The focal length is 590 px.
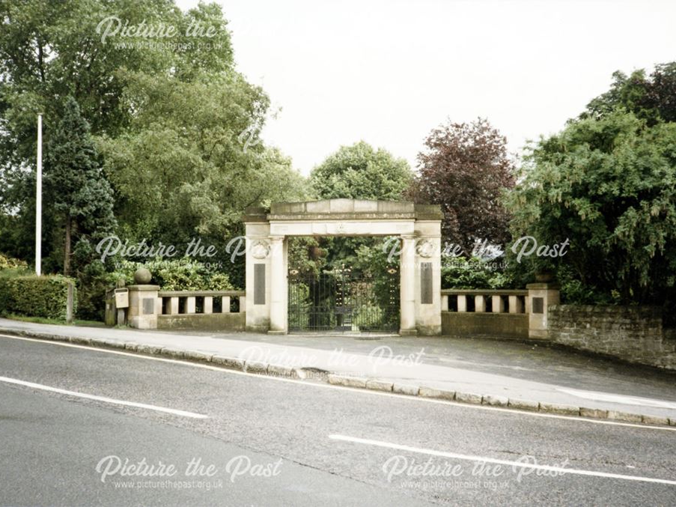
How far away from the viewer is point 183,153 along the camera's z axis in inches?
886

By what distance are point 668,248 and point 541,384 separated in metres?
5.34

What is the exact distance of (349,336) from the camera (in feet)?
53.1

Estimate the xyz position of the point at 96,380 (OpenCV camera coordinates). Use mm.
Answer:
(-3583, 1886, 8681)

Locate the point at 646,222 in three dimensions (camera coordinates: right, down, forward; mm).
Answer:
(6754, -672, 12932)

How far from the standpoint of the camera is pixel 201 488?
15.6 ft

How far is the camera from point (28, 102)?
89.6 feet

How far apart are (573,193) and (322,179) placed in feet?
114

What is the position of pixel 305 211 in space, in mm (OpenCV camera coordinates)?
(-889, -1156, 16212)

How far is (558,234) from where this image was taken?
14.7 meters

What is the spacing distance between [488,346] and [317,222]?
5564mm

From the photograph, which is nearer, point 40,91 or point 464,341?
point 464,341

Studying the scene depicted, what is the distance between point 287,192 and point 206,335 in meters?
10.1

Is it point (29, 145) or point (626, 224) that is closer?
point (626, 224)

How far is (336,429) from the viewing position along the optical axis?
658 centimetres

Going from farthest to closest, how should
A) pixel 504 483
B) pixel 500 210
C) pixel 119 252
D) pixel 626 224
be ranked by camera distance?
pixel 500 210 > pixel 119 252 > pixel 626 224 > pixel 504 483

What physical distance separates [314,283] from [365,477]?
11953mm

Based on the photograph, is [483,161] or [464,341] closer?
[464,341]

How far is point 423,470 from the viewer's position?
210 inches

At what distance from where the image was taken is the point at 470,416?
7.71 m

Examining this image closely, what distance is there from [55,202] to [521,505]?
2154 centimetres

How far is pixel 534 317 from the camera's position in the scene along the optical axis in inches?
628

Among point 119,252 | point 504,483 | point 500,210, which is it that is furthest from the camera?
point 500,210
